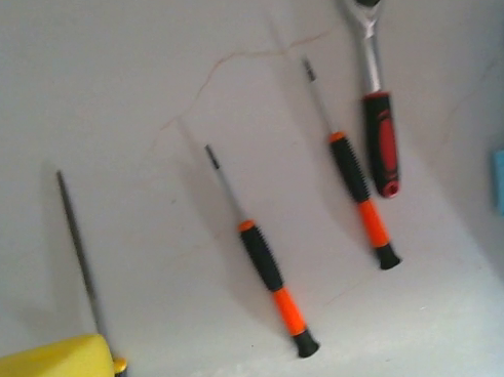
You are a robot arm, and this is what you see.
Left or right: in which direction does the red-handled ratchet at column 374, row 114 need to move to be horizontally centred, with the camera kept still? -> Left
Judging by the picture, is the gripper right of the thin yellow-handled screwdriver at column 81, row 257 or left of it? -> Right
From what you can see on screen, is the thin yellow-handled screwdriver at column 81, row 257 up or down from the red-handled ratchet at column 374, row 114? -> Down
